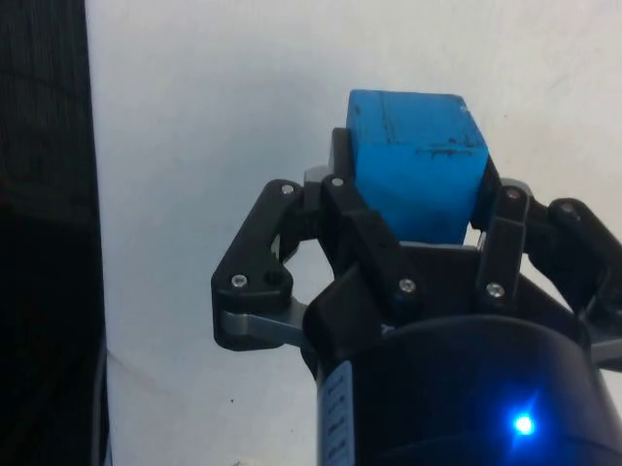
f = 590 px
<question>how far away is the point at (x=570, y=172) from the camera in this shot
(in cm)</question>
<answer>40.5</answer>
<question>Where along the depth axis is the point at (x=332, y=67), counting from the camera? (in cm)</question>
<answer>38.3</answer>
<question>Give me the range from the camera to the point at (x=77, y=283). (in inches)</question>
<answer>55.7</answer>
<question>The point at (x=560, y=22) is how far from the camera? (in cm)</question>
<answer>35.6</answer>
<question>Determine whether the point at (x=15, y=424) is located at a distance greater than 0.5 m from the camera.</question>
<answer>Yep</answer>
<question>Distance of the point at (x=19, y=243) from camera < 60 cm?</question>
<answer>Nope</answer>
